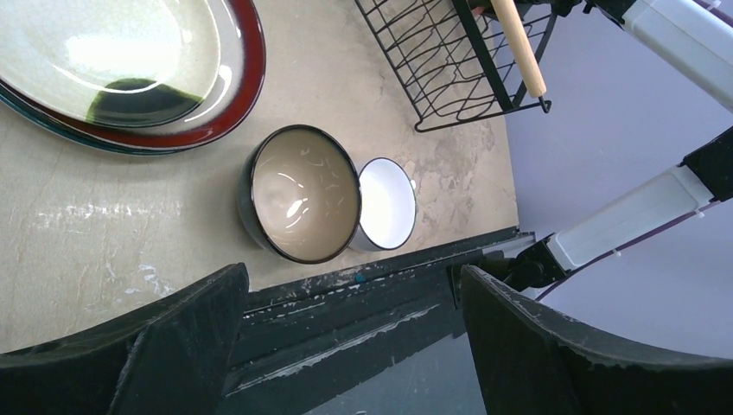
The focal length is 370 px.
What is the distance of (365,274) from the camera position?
463 mm

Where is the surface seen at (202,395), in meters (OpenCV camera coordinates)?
(-0.049, 0.054, 0.107)

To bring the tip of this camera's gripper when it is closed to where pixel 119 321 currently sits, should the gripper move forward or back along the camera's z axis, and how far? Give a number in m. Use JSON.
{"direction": "back", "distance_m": 0.059}

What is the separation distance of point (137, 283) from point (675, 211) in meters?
0.578

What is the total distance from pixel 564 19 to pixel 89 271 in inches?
37.54

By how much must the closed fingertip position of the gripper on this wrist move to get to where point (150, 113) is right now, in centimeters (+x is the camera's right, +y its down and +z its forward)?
(-15.0, -9.2, 11.5)

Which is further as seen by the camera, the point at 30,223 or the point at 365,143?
the point at 365,143

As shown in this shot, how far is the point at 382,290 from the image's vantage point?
1.567 ft

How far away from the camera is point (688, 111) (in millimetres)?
679

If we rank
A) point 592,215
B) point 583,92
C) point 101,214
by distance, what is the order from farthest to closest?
1. point 583,92
2. point 592,215
3. point 101,214

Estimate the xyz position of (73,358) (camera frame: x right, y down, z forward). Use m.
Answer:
(-0.050, 0.025, 0.062)

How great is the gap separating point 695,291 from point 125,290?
891 millimetres

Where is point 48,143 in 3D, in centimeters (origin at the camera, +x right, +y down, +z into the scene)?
(-22.0, -4.4, 25.1)

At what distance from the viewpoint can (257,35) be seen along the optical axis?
338mm

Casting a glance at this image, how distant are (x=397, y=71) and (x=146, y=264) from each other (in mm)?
416

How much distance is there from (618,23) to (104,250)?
598 millimetres

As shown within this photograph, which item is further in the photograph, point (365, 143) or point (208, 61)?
point (365, 143)

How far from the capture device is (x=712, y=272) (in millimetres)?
668

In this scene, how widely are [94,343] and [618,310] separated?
92.0cm

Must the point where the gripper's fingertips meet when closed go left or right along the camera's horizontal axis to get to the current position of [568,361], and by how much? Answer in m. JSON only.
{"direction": "right", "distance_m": 0.043}

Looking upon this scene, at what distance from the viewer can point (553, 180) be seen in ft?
2.767

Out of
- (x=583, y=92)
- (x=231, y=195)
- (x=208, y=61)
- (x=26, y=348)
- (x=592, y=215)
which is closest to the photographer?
(x=26, y=348)

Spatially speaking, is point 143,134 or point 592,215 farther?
point 592,215

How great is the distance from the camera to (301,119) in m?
0.415

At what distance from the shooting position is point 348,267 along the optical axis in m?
0.445

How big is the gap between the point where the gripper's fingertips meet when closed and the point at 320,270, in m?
0.272

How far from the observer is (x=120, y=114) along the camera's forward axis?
0.250 metres
